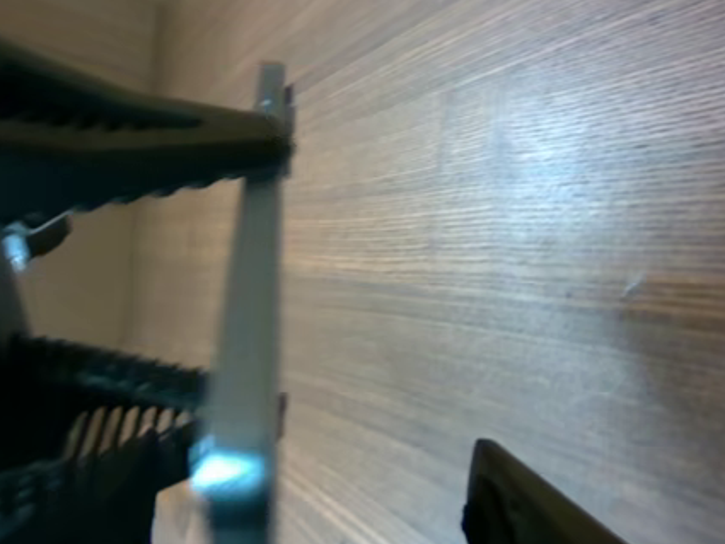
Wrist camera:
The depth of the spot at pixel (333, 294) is 352 mm.
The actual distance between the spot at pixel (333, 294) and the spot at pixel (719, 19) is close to 233 mm.
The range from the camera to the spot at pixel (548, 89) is 239 mm.
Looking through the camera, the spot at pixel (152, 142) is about 87 mm away.
